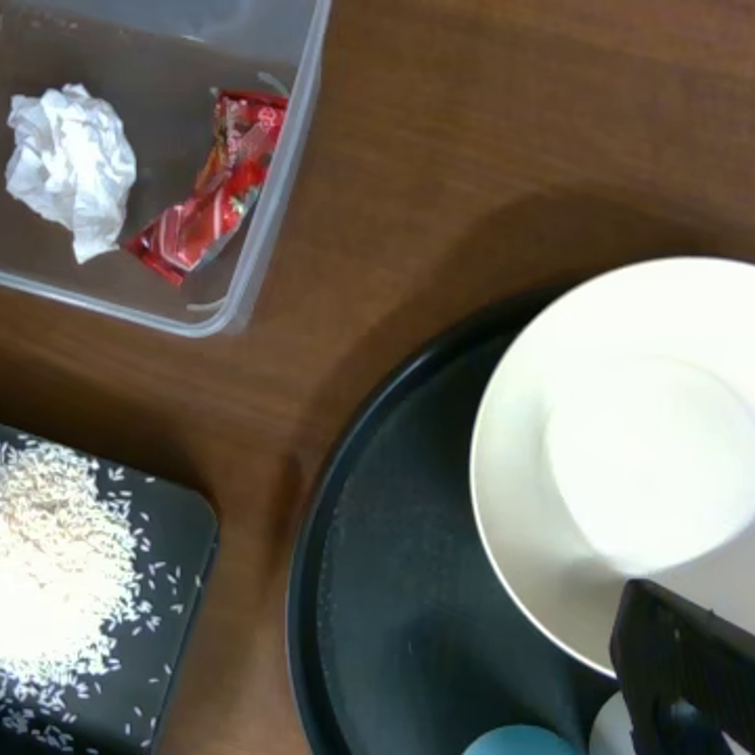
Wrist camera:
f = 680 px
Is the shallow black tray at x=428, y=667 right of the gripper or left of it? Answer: right
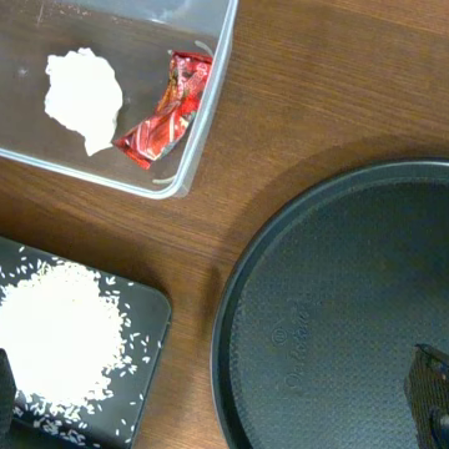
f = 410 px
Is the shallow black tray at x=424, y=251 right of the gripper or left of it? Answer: right
